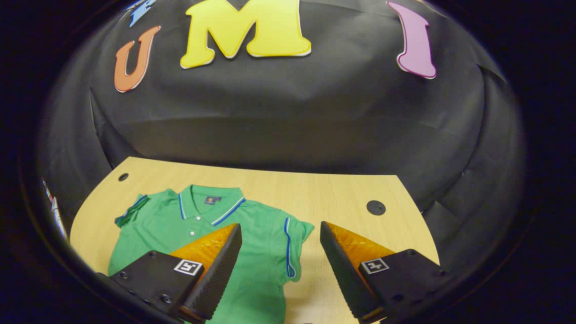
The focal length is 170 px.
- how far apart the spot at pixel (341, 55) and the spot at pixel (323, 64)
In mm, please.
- ~55 mm
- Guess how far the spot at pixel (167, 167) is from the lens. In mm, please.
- ~466 mm
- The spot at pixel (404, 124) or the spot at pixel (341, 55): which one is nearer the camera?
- the spot at pixel (341, 55)
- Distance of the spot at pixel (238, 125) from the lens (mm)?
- ~411 mm
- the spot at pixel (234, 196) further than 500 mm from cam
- no
